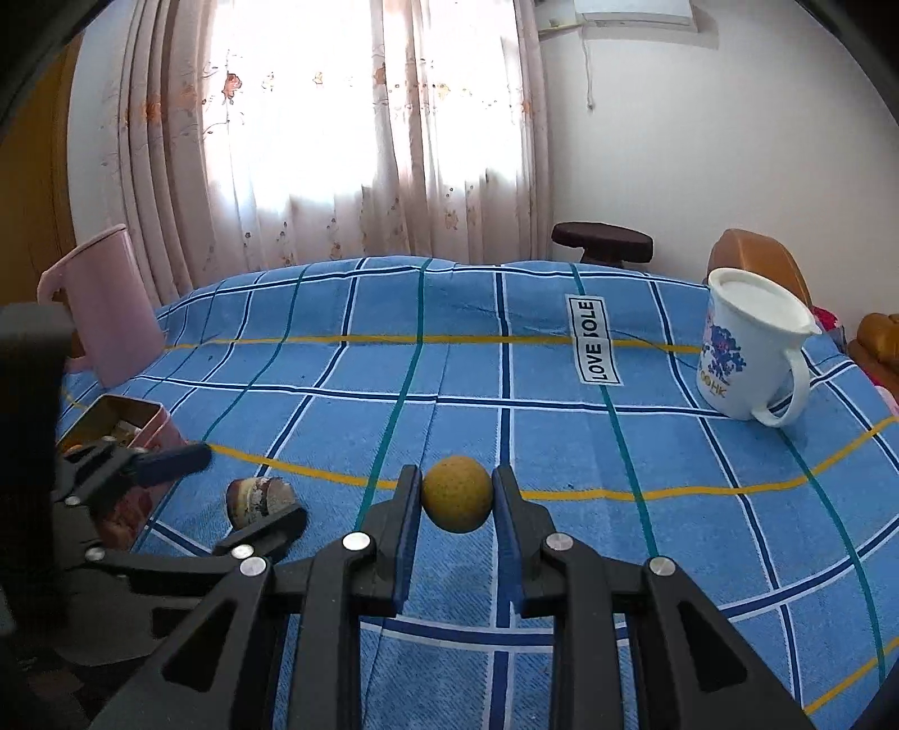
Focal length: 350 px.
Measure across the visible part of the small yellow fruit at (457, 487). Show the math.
True span ≈ 2.6 cm
Opposite edges: (457, 455), (457, 533)
Span in pixels = 533 - 455 = 78 px
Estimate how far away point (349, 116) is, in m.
0.946
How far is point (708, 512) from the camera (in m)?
0.146
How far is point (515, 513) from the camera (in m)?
0.090
